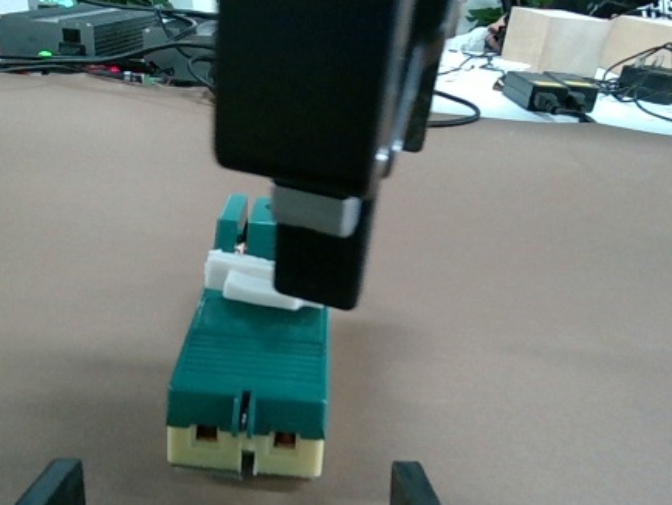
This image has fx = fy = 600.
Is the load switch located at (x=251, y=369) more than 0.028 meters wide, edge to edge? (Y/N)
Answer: Y.
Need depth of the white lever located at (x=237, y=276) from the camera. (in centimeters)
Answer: Approximately 17.9 centimeters.
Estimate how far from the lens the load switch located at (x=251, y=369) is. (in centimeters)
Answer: 16.6 centimeters.
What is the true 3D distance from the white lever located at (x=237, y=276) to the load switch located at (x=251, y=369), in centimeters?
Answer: They're about 2.9 centimeters apart.
